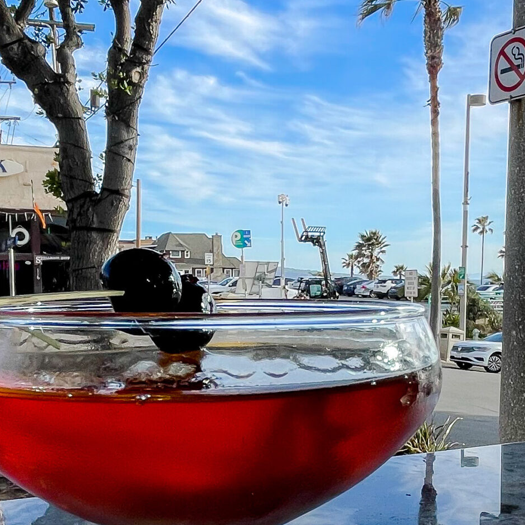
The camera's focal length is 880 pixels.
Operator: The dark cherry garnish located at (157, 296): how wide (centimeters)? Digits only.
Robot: 1.5
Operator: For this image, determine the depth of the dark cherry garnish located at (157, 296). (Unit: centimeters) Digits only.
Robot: 17.1
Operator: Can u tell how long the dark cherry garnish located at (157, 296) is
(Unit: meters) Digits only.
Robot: 0.025
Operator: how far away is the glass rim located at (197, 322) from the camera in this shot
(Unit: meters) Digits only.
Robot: 0.164
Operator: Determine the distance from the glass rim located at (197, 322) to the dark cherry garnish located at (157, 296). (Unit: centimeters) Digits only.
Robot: 1.3
